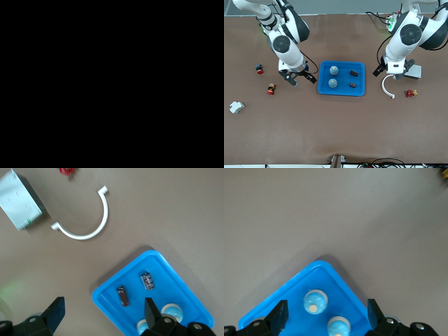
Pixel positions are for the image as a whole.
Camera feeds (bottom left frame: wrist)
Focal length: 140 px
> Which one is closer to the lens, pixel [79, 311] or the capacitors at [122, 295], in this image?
The capacitors at [122, 295].
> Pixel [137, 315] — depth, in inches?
Somewhere near 19 inches.
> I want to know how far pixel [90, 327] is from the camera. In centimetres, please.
Maybe 51 centimetres.
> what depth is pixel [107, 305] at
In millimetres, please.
464 millimetres from the camera.
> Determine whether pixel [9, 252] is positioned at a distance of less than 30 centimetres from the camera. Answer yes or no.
no
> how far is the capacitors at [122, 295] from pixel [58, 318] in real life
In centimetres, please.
Around 32 centimetres, point to point.
